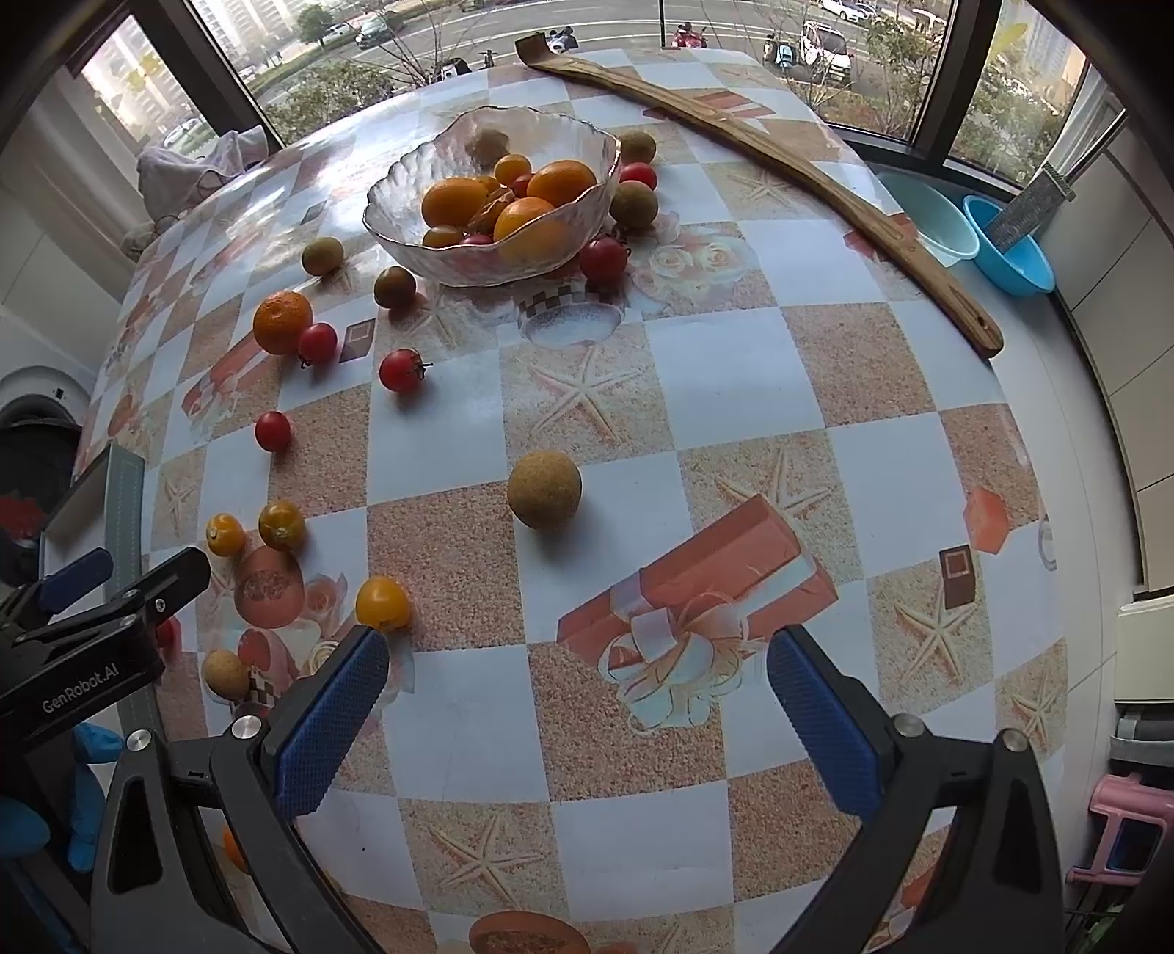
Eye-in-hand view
Input: narrower than 5 cm, the tan round fruit seen at x=544, y=489? Format: JSON
Output: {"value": true}
Input: Which object has the greater depth, the long wooden board seen at x=770, y=147 or the tan round fruit seen at x=544, y=489? Format: JSON
Output: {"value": "long wooden board"}
